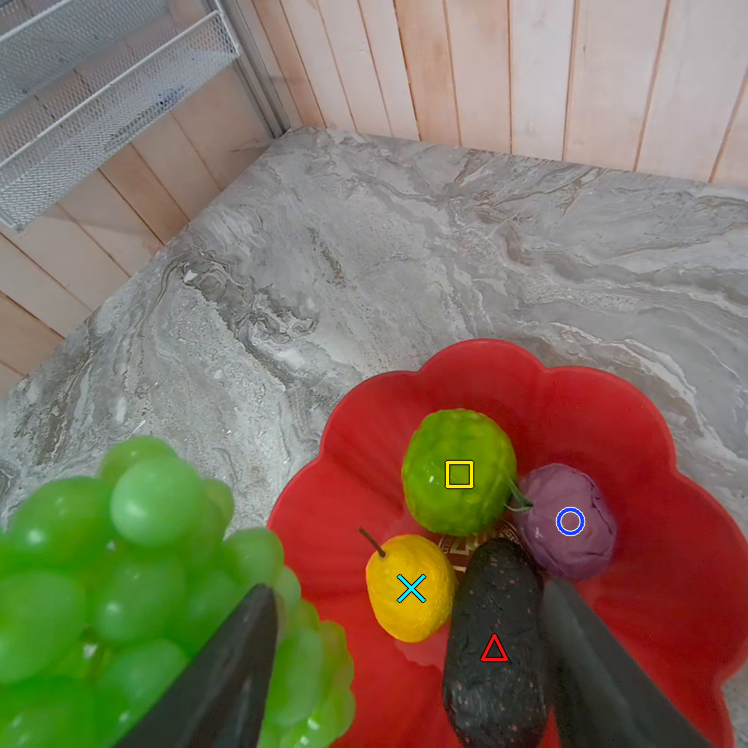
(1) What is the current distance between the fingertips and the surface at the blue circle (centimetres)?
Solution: 15 cm
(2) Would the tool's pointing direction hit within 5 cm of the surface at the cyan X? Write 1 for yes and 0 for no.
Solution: 0
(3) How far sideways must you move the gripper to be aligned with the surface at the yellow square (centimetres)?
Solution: 3 cm to the right
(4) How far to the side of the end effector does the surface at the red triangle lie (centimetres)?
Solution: 4 cm to the right
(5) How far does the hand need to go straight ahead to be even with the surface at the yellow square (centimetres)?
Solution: 12 cm
